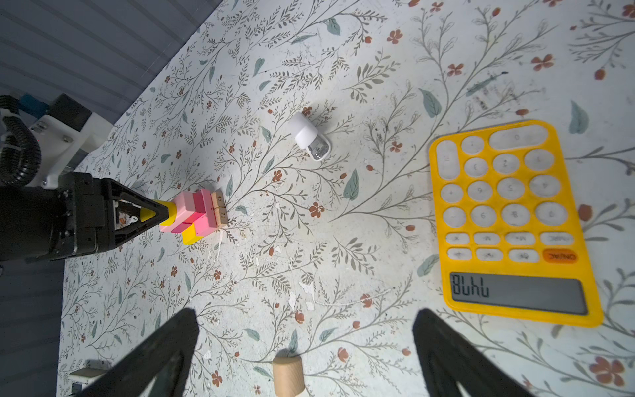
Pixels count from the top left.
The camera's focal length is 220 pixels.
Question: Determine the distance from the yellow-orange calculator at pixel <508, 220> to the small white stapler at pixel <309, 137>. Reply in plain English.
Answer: The distance separating the yellow-orange calculator at pixel <508, 220> and the small white stapler at pixel <309, 137> is roughly 7.2 inches.

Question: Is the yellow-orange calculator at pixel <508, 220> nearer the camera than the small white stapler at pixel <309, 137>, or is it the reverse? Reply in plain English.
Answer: Depth-wise, of the yellow-orange calculator at pixel <508, 220> and the small white stapler at pixel <309, 137>, the nearer is the yellow-orange calculator.

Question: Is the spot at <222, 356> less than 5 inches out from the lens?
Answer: no

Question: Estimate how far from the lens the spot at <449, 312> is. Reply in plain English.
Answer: The spot at <449, 312> lies at roughly 7.5 inches from the camera.

